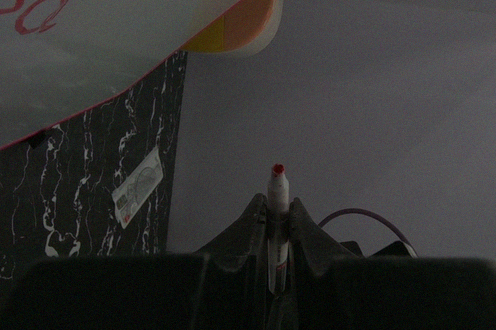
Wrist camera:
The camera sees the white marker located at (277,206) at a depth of 11.5 centimeters.
